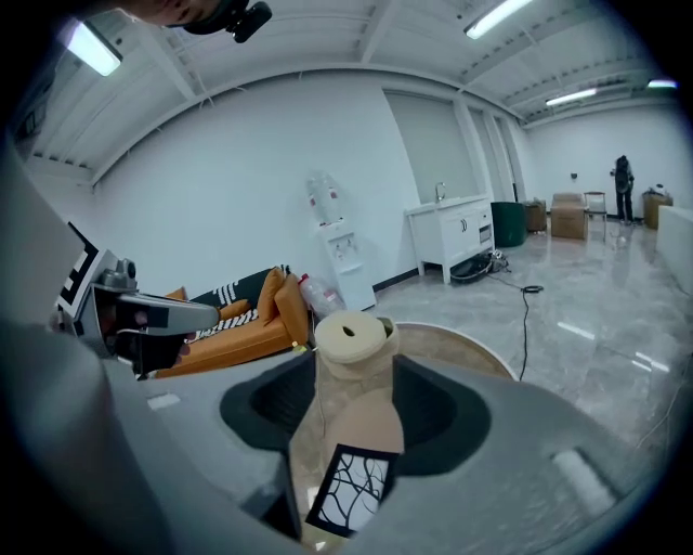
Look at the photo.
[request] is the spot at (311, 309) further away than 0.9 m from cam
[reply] Yes
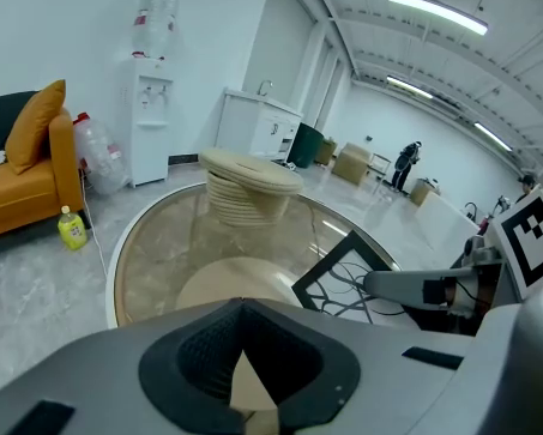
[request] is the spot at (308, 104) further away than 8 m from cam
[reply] No
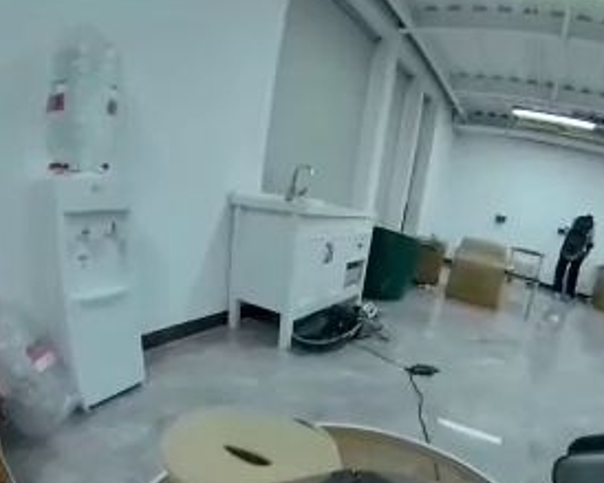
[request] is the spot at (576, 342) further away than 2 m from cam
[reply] Yes
